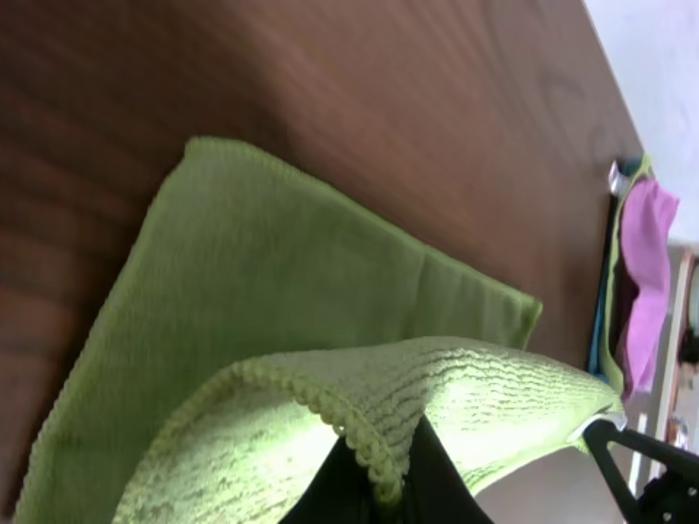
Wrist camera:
- Please report the distance between the lens and the surface at (597, 179). Tell me briefly.
- 0.489 m or so.
- depth of the surface at (10, 188)
Answer in a sentence.
- It's 0.123 m away.
- how far the surface at (597, 179) from the surface at (61, 115)
Tell me briefly.
- ~0.499 m
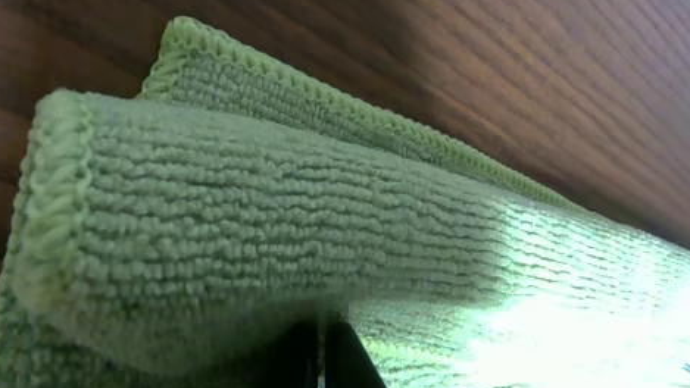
- Please report the distance between the lens and the surface at (549, 80). Tell me briefly.
- 0.146 m or so.
- depth of the surface at (221, 18)
Answer in a sentence.
- It's 0.081 m away.
- how far the surface at (390, 184) from the surface at (256, 222)
Tell me briefly.
- ~0.030 m
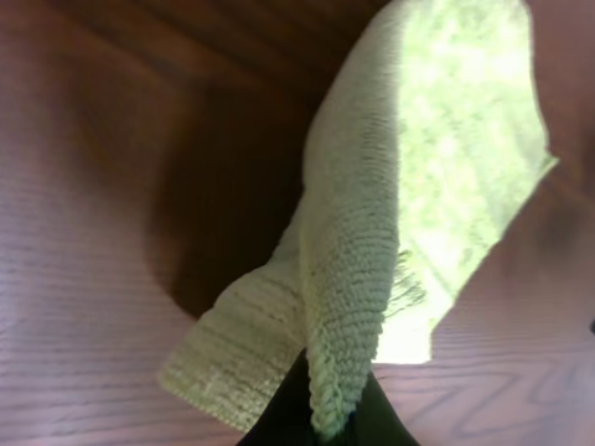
- Please report the distance between the lens and the surface at (512, 323). Tell me briefly.
- 0.382 m or so.
- depth of the surface at (589, 254)
Answer in a sentence.
- It's 0.439 m away.
- how far the surface at (512, 323) from the surface at (141, 103)
Tell me briefly.
- ~0.379 m
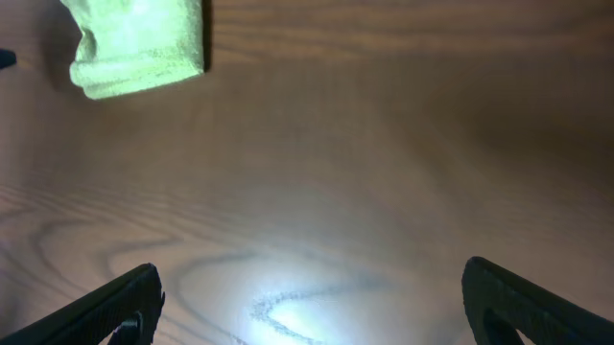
- Please report the distance between the lens and the surface at (42, 18). Tell me briefly.
- 0.420 m or so.
- depth of the surface at (355, 72)
Answer in a sentence.
- It's 0.266 m away.
- how far the surface at (103, 195) from the surface at (463, 26)
Tell me briefly.
- ~0.388 m
